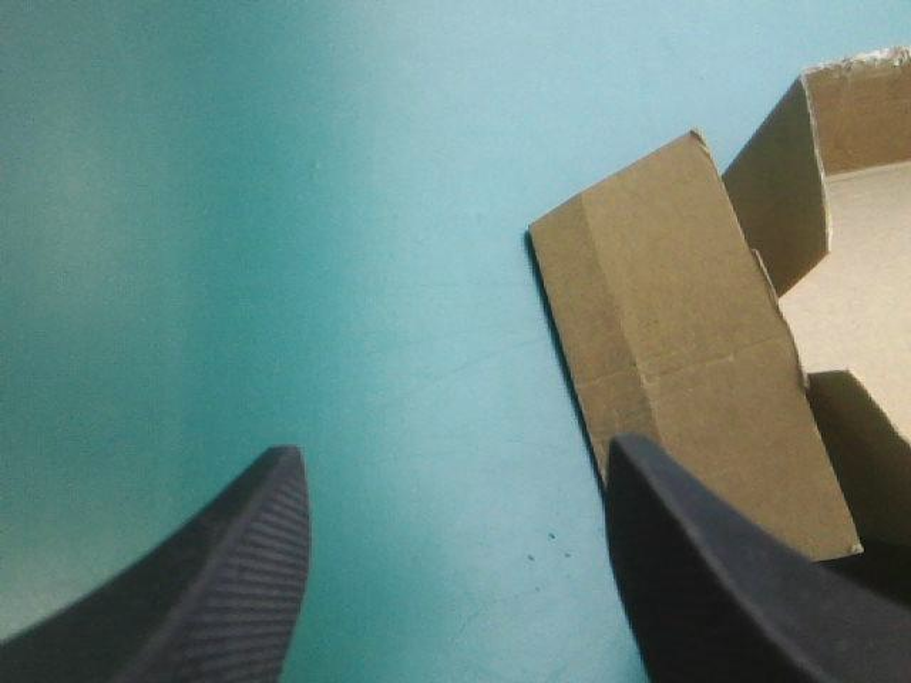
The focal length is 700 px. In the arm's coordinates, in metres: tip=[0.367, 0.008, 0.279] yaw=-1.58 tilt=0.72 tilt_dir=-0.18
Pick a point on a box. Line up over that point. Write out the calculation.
Box: at (732, 312)
Going straight down, the gripper lands at: (391, 534)
Gap right in the picture ≈ 0.132 m
Gap up in the picture ≈ 0.079 m
Picture right, in the arm's axes = (cos(yaw), sin(yaw)) = (cos(-1.58), sin(-1.58)) = (-0.009, -1.000)
Picture up, in the arm's axes = (-sin(yaw), cos(yaw)) = (1.000, -0.009)
Move = gap right × picture right + gap up × picture up = 0.132 × (-0.009, -1.000) + 0.079 × (1.000, -0.009) = (0.078, -0.133) m
Target = tip + move = (0.367, 0.008) + (0.078, -0.133) = (0.445, -0.125) m
Distance to move = √(0.078² + (-0.133)²) = 0.154 m
Lined up to begin with (within 0.02 m)? 0.154 ≥ 0.02, so no
